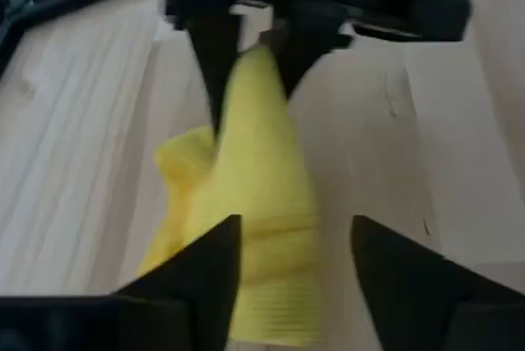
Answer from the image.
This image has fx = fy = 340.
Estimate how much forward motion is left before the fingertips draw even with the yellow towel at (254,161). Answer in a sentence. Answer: In the gripper's forward direction, the gap from the tips to the yellow towel at (254,161) measures 3.6 centimetres.
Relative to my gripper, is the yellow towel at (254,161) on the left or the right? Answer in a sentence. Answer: From the hand's current position, the yellow towel at (254,161) is to the left.
